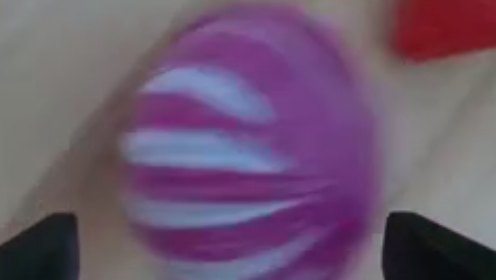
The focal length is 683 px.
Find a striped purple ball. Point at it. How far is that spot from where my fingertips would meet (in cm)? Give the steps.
Where the fingertips would meet: pixel (238, 249), depth ≈ 11.0 cm
Striped purple ball: pixel (247, 158), depth ≈ 10.3 cm
Ahead = object depth − fingertip depth = 10.3 − 11.0 = -0.7 cm
Right of the fingertips ≈ 0.1 cm
Down from the fingertips ≈ -1.5 cm
Distance = √(ahead² + right² + down²) = √((-0.7)² + 0.1² + (-1.5)²) = 1.7 cm
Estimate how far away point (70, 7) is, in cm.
13.3
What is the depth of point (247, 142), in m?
0.10
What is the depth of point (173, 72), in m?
0.11
